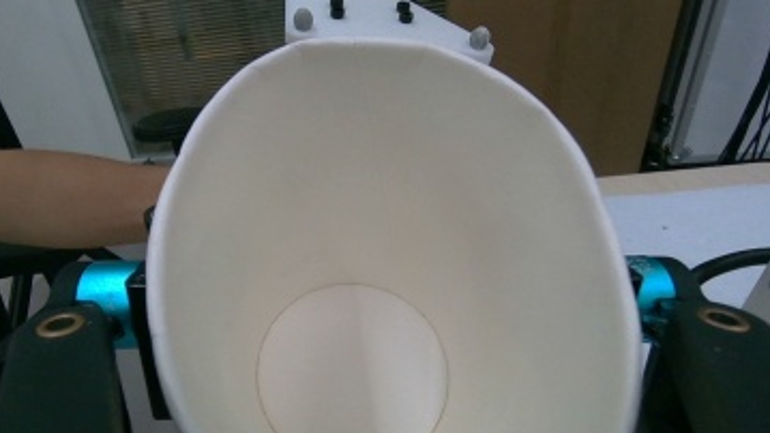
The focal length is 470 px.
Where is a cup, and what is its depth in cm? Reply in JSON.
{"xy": [385, 299], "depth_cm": 14.5}
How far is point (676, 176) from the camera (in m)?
0.519
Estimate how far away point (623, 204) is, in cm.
47.5
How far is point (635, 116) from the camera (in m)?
2.069
